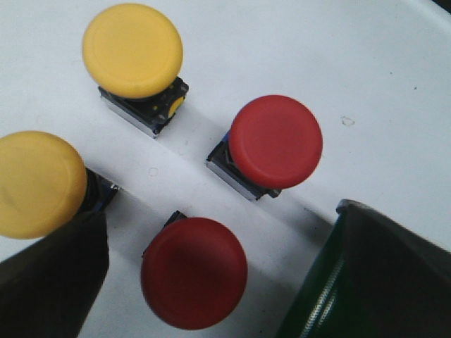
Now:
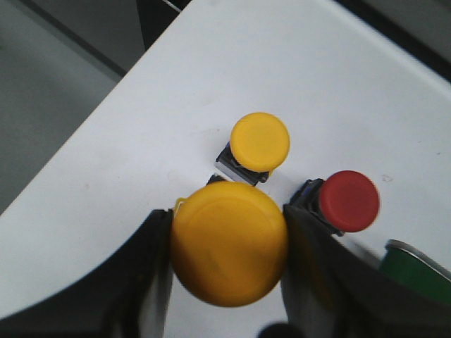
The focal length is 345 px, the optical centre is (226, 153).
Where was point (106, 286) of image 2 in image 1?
on the gripper
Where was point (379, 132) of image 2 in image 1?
[338, 59]
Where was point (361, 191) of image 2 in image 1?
[293, 125]
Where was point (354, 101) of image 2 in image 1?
[306, 20]
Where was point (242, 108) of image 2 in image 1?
hidden
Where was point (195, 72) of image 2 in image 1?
out of view
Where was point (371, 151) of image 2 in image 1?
[328, 86]
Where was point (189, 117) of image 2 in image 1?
[70, 40]
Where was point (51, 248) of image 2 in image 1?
out of view
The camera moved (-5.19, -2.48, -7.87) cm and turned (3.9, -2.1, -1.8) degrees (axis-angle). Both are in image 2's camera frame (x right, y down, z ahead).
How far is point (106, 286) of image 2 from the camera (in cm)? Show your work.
Same point in image 1: it moves with the camera, so can't triangulate
Estimated depth ≈ 7.2 cm
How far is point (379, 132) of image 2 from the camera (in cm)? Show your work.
Same point in image 1: (338, 59)
Lens distortion: small
Without the rotation = (338, 59) rotated by (-3.9, 2.1, 1.8) degrees = (353, 87)
Parallax in y = 87 - 132 = -45 px
Pixels from centre = 87 - 153 = -66 px
Depth = (focal length · move down - pixels from centre · move ahead) / parallax = (345 · (-2.48) - (-66) · (-7.87)) / (-45) = (-855.6 - 519.42) / (-45) = -1375.02 / (-45) = 30.6 cm
